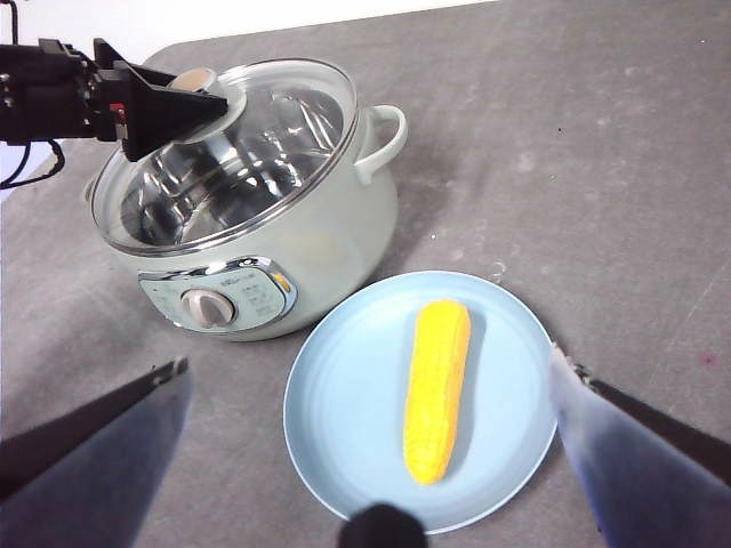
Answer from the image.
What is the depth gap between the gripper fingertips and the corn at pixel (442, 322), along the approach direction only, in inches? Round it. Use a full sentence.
Along where the gripper points, the separation between its tips and the corn at pixel (442, 322) is 9 inches.
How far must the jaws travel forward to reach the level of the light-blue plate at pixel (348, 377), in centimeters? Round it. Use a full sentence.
The fingertips would come level with the light-blue plate at pixel (348, 377) after a forward move of 23 centimeters.
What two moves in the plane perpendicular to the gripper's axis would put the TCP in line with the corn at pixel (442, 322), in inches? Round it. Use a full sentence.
Move the gripper 2 inches to the right and 4 inches down.
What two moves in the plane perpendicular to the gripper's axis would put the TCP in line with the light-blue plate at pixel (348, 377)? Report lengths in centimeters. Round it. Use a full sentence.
The gripper should go 2 centimeters to the left and 15 centimeters down.
